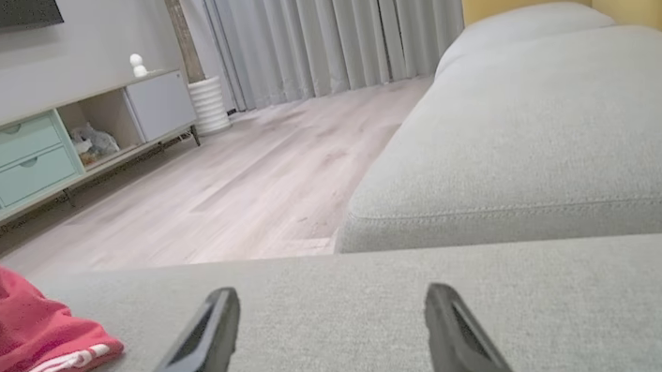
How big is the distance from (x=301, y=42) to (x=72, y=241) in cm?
244.7

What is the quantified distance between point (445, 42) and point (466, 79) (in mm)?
2614

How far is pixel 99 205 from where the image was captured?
2.274 meters

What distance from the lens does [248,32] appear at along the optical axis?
3.841m

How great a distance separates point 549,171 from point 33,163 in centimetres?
216.9

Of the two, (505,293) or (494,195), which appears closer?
(505,293)

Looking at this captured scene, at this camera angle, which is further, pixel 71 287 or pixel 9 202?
pixel 9 202

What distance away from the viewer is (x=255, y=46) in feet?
12.672

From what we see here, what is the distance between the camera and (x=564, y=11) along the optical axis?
71.49 inches

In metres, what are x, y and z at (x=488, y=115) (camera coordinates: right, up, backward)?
(0.219, 0.096, -0.671)

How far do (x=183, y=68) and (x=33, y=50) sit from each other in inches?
44.09

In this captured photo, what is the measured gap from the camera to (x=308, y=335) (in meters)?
0.256

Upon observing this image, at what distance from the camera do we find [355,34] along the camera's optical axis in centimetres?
359.8

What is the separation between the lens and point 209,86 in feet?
10.747

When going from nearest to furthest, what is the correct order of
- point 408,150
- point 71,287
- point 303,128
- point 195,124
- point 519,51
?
1. point 71,287
2. point 408,150
3. point 519,51
4. point 303,128
5. point 195,124

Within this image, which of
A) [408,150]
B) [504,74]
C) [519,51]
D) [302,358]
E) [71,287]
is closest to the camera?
[302,358]

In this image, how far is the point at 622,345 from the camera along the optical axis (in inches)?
7.74

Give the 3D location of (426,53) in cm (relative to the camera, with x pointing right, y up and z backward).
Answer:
(67.6, 92.4, -349.3)

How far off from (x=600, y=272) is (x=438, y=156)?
13.08 inches

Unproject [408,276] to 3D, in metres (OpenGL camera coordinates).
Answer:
(0.052, -0.061, -0.305)

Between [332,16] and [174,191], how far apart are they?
6.671ft

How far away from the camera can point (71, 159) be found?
2198 mm

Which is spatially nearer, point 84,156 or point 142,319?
point 142,319
